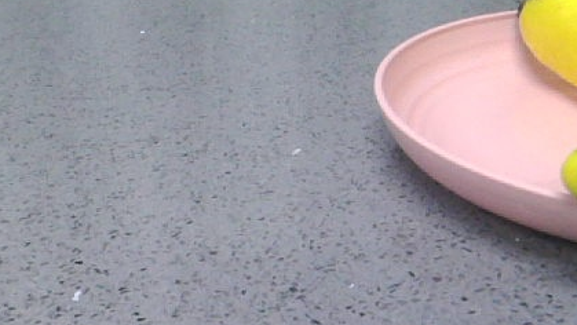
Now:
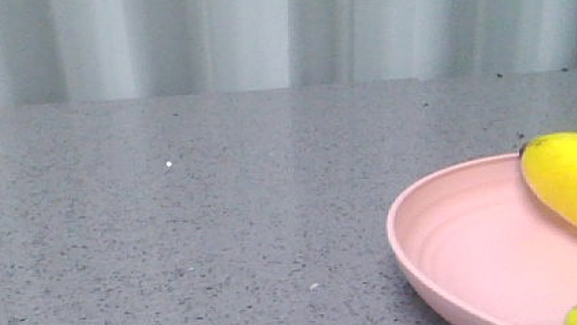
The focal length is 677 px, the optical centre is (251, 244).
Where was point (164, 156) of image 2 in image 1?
[137, 24]
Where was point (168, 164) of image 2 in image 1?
[142, 32]
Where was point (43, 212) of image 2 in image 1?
[7, 81]
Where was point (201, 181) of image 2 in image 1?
[177, 49]
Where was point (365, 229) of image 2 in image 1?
[351, 95]
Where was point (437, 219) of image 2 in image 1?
[428, 81]
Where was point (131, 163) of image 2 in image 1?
[102, 31]
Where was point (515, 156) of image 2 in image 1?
[514, 13]
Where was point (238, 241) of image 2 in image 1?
[217, 108]
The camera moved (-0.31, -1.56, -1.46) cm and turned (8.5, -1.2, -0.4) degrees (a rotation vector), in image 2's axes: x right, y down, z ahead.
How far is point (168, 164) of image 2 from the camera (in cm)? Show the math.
In image 1: (142, 32)
Lens distortion: small
Without the rotation = (142, 32) rotated by (-8.5, 1.2, 0.4) degrees = (161, 138)
Shift in y = 138 - 164 = -26 px
Pixels from centre = 138 - 244 = -106 px
Depth = (focal length × move down - pixels from centre × move ahead) / shift = (677 × (-1.56) - (-106) × (-1.46)) / (-26) = (-1056.12 - 154.76) / (-26) = -1210.88 / (-26) = 46.6 cm
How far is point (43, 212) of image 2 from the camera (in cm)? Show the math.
In image 1: (7, 81)
Lens distortion: small
Without the rotation = (7, 81) rotated by (-8.5, 1.2, 0.4) degrees = (29, 184)
Shift in y = 184 - 212 = -28 px
Pixels from centre = 184 - 244 = -60 px
Depth = (focal length × move down - pixels from centre × move ahead) / shift = (677 × (-1.56) - (-60) × (-1.46)) / (-28) = (-1056.12 - 87.6) / (-28) = -1143.72 / (-28) = 40.8 cm
